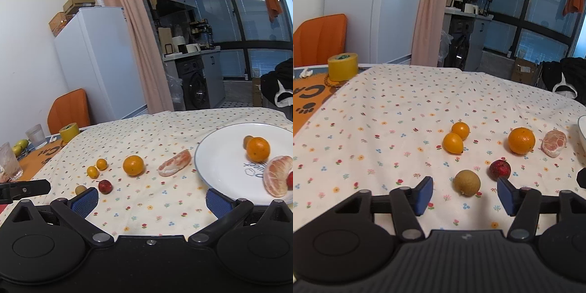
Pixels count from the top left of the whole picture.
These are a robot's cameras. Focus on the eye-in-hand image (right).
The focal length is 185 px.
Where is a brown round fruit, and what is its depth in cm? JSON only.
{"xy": [467, 183], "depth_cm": 18.1}
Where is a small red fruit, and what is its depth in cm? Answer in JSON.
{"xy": [499, 170], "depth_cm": 20.7}
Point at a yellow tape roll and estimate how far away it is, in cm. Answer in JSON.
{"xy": [343, 67], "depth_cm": 33.1}
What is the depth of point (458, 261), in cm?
4.7
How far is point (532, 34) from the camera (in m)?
2.322
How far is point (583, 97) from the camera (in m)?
1.051
